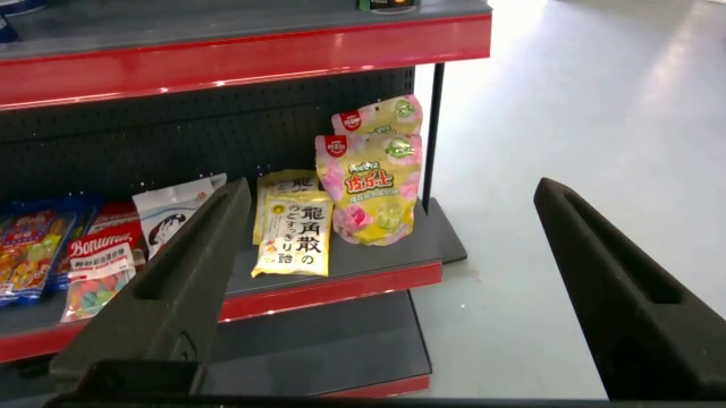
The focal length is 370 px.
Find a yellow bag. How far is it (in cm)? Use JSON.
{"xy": [298, 211], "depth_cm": 71.9}
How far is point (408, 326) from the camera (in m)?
1.007
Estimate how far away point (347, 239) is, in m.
0.692
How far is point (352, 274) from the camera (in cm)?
65.0
